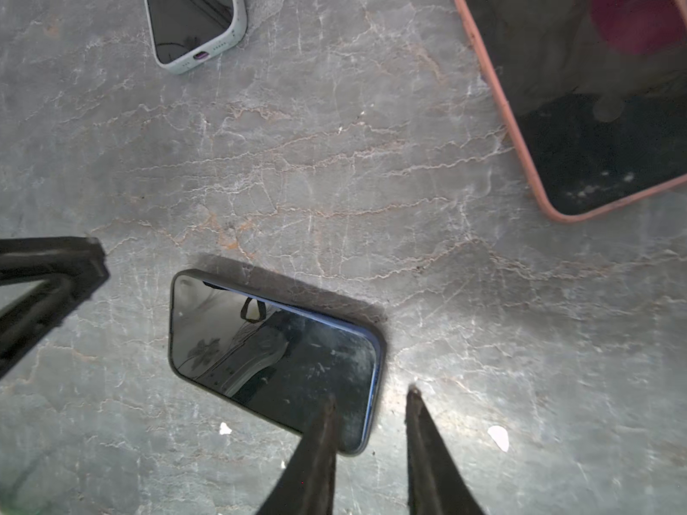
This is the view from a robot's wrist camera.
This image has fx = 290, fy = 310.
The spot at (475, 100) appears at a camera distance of 0.144 m.
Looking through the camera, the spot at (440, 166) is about 0.152 m away.
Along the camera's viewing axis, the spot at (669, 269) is 0.116 m out.
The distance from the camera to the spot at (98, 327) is 0.265 m.
